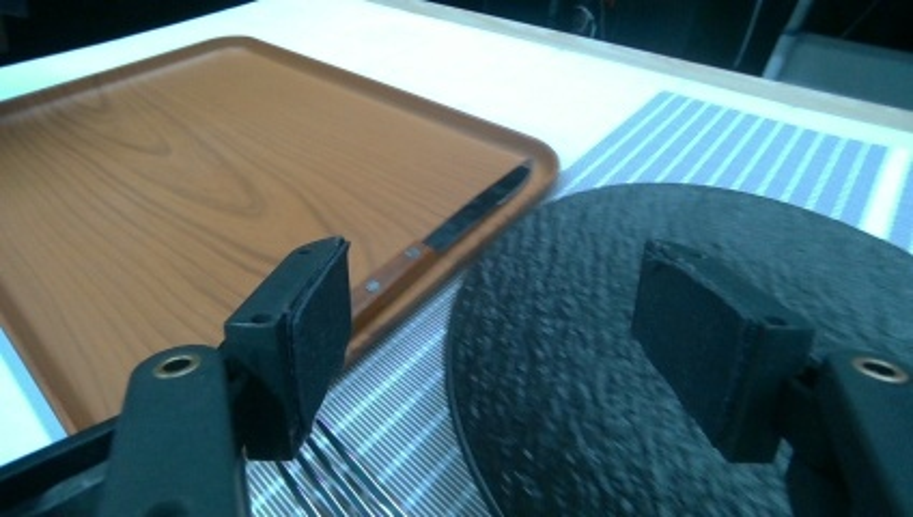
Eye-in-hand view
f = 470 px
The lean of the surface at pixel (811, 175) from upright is 89 degrees.
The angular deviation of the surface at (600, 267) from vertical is 80 degrees.
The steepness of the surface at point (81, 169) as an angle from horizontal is 0 degrees.
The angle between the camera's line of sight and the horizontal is 43 degrees.
